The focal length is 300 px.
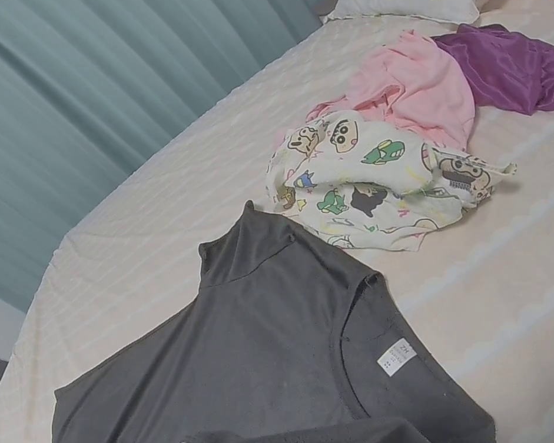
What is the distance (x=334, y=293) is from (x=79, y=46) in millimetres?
1590

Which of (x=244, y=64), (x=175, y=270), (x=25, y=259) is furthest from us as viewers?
(x=25, y=259)

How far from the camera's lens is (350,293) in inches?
12.17

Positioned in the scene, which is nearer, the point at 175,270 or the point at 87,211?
the point at 175,270

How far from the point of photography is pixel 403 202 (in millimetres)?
328

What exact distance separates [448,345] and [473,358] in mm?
24

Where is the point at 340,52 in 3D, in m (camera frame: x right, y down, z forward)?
(0.184, -0.454, 0.807)

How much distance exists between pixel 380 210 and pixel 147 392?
37.8 cm

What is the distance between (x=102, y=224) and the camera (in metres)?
1.046

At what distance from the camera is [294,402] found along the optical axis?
0.855 ft

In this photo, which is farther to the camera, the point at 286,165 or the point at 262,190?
the point at 262,190

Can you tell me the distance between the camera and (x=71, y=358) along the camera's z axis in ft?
1.699

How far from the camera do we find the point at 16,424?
44.6 cm

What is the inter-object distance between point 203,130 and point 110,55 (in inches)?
29.66

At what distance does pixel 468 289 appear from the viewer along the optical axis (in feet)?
0.866

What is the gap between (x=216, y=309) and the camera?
1.311ft

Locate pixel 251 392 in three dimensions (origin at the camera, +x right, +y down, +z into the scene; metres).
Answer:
(-0.021, 0.178, 0.287)

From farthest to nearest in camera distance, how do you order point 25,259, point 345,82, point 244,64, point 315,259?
point 25,259 > point 244,64 > point 345,82 > point 315,259

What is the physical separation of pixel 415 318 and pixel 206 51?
151.6cm

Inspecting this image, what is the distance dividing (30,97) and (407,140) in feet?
5.645

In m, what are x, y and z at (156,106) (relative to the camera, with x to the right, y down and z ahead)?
(-0.584, -0.606, 1.461)

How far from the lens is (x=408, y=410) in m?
0.214

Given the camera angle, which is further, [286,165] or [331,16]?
[331,16]
